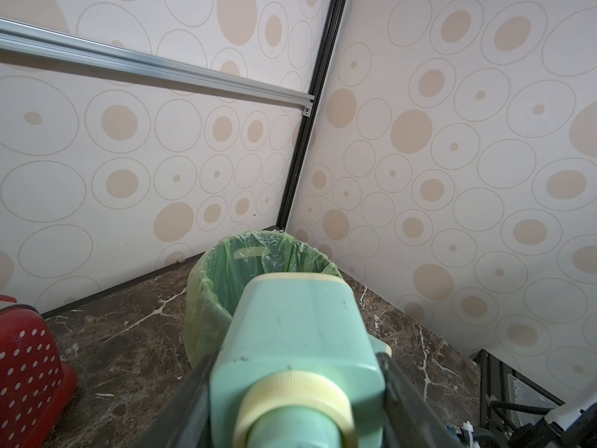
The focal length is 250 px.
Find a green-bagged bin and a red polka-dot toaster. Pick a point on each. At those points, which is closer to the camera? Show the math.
Green-bagged bin: pixel (252, 254), depth ~ 40.7 cm
Red polka-dot toaster: pixel (8, 385), depth ~ 25.8 cm
Comparison: 25.8 < 40.7
Closer: red polka-dot toaster
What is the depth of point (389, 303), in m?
0.744
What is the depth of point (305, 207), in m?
0.946
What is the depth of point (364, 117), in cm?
74.4
